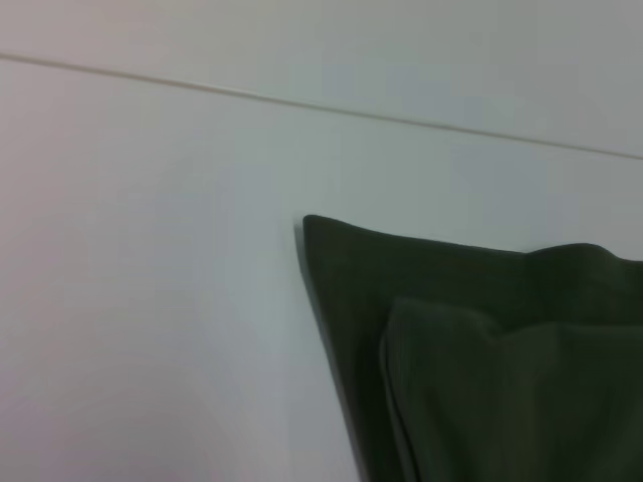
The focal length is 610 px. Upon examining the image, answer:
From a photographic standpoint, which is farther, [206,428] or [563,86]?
[563,86]

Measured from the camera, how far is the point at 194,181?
0.831 feet

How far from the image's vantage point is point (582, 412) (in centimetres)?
23.8

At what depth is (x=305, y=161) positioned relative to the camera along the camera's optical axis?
0.28 meters

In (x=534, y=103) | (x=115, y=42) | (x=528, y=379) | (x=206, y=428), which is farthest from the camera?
(x=534, y=103)

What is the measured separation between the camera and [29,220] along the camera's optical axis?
22.1 cm

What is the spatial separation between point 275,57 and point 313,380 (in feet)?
0.57

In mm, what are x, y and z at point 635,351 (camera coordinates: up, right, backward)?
(-46, 137, -264)

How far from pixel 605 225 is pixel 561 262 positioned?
46 mm

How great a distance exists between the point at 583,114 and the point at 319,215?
19.7 centimetres

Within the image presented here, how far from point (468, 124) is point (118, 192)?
186 mm

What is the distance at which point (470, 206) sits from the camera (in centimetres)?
29.1

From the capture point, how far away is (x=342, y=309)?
23.3 centimetres

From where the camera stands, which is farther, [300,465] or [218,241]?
[218,241]

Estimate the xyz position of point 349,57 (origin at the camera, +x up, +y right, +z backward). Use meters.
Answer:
(0.101, 0.018, -0.330)

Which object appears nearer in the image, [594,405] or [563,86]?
[594,405]

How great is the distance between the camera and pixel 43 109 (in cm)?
25.2

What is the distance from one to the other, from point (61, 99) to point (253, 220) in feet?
0.31

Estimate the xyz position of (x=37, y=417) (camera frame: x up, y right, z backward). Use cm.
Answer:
(-5.2, -8.3, -18.5)

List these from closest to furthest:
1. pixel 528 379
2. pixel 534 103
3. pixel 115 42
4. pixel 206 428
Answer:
1. pixel 206 428
2. pixel 528 379
3. pixel 115 42
4. pixel 534 103

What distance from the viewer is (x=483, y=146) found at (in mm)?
320

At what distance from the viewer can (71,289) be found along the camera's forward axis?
21.1cm

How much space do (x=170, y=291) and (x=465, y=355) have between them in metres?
0.11
